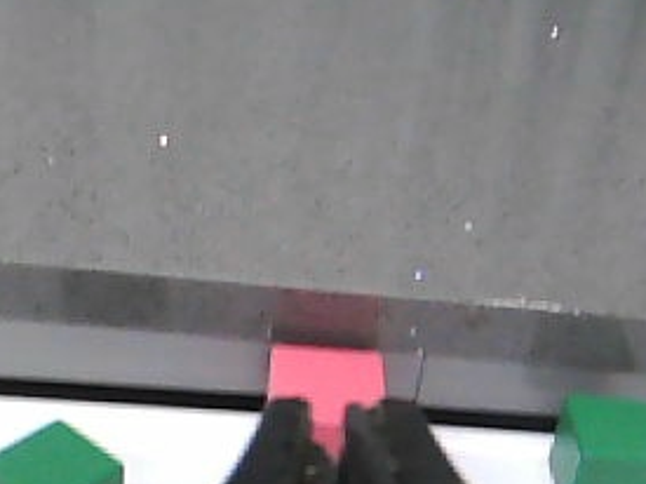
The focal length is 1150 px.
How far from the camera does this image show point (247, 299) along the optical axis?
61.4cm

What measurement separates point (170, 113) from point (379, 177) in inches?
5.82

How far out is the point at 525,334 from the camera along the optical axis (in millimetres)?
628

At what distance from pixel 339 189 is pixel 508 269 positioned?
0.391ft

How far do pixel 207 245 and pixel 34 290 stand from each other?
3.70 inches

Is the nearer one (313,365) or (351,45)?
(313,365)

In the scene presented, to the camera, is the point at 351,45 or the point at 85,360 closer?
the point at 85,360

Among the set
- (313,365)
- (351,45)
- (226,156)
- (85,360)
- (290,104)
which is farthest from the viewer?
(351,45)

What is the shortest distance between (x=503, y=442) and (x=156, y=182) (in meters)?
0.254

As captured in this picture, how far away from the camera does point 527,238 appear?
2.225 ft

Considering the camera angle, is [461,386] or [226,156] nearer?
[461,386]

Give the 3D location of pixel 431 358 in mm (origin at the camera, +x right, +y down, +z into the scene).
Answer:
(60, 65, 642)

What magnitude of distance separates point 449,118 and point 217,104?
163 millimetres

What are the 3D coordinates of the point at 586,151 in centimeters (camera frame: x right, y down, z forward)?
(18.1, -6.2, 78.5)

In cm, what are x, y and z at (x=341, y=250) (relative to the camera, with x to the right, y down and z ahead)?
(1.1, 0.5, 64.3)

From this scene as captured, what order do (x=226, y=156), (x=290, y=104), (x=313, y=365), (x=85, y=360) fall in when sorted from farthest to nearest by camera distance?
(x=290, y=104)
(x=226, y=156)
(x=85, y=360)
(x=313, y=365)

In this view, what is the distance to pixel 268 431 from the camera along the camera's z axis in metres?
0.115

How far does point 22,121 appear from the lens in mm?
729

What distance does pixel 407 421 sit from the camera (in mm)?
118

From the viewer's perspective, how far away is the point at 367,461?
113 millimetres

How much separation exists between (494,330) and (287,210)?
140 mm

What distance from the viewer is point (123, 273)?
0.605m

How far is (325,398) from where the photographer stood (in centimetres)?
58.7
